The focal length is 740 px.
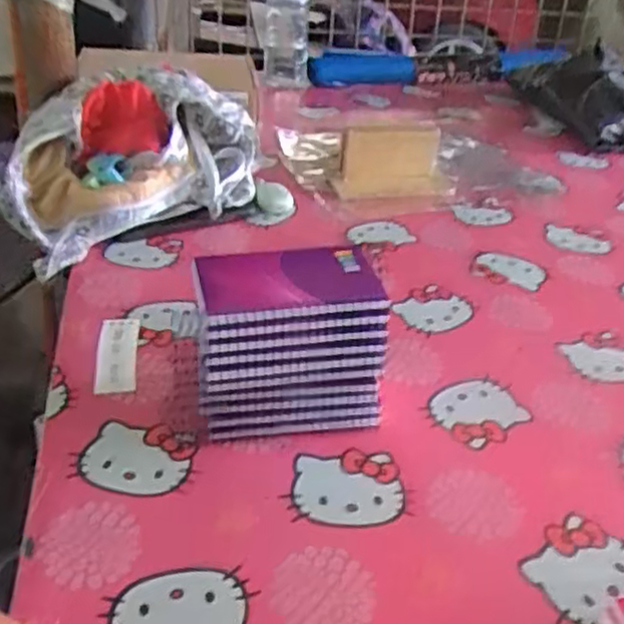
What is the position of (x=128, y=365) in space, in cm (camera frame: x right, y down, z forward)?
(-15.6, 4.6, 63.7)

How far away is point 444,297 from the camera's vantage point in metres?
0.757

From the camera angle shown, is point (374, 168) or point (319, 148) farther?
point (319, 148)

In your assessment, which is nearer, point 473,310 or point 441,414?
point 441,414

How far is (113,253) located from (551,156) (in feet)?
2.329

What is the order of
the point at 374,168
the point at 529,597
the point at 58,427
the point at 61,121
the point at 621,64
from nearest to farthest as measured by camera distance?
1. the point at 529,597
2. the point at 58,427
3. the point at 61,121
4. the point at 374,168
5. the point at 621,64

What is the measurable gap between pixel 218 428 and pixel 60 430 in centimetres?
12.4

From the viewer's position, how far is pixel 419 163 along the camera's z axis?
3.248ft

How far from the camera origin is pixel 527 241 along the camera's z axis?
0.894 metres

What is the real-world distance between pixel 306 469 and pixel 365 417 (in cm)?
6.4

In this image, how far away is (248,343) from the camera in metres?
0.514

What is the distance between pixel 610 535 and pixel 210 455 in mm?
286

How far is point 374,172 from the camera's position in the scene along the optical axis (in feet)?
3.275

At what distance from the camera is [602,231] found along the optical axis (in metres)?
0.919

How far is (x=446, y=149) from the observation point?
1164mm

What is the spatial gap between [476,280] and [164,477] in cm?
41.1

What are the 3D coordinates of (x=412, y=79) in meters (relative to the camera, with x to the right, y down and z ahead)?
(0.200, -0.461, 1.476)

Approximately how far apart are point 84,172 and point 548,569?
638mm

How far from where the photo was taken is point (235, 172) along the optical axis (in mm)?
878

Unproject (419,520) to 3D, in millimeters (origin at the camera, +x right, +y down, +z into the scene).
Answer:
(73, 142, 502)

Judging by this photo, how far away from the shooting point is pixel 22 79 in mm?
899

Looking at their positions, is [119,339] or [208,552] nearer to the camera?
[208,552]

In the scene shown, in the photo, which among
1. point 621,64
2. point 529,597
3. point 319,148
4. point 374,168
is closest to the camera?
point 529,597
